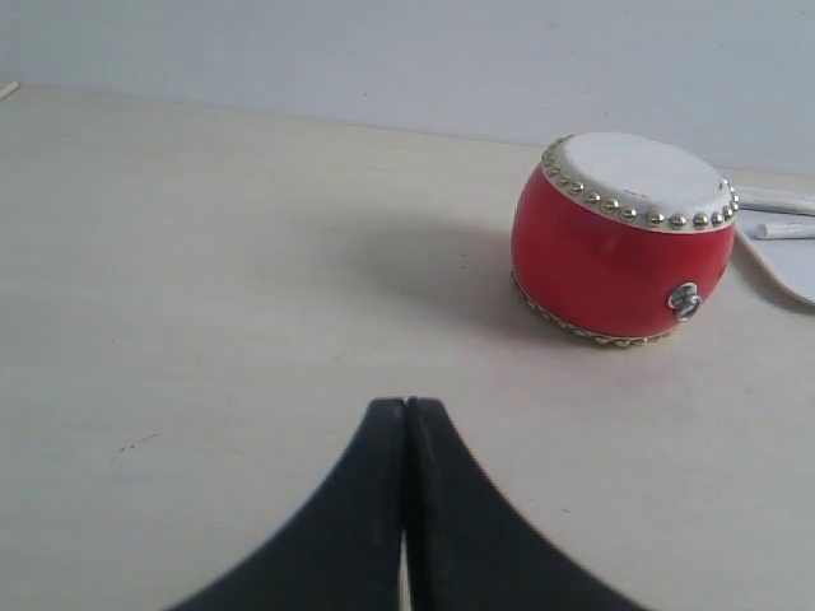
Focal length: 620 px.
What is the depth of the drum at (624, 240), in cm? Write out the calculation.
Actual size ≈ 13.0 cm
Edge pixels: (519, 198), (719, 278)
Size in pixels = √((719 - 519)² + (278 - 198)²) = 215 px
Distance from the camera = focal length · actual size / size in pixels = 620 · 13.0 / 215 = 37.5 cm
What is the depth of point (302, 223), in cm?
49.3
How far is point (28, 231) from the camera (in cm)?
44.4
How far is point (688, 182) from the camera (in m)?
0.373
